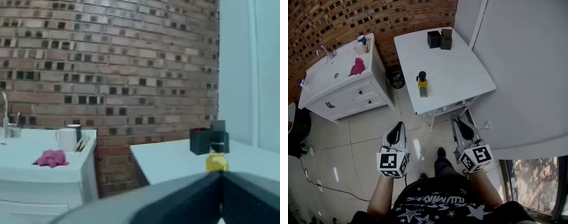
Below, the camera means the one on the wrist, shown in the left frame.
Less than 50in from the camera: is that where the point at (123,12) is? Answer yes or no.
Yes

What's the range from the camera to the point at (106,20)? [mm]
It's roughly 954mm from the lens.

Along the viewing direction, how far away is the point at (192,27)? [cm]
The point at (192,27) sits about 103.1cm away.

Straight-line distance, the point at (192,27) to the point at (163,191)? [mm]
About 1189mm apart.

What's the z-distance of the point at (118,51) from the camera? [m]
That's 0.986m.

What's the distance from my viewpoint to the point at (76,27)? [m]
The point at (76,27) sits about 0.935m away.

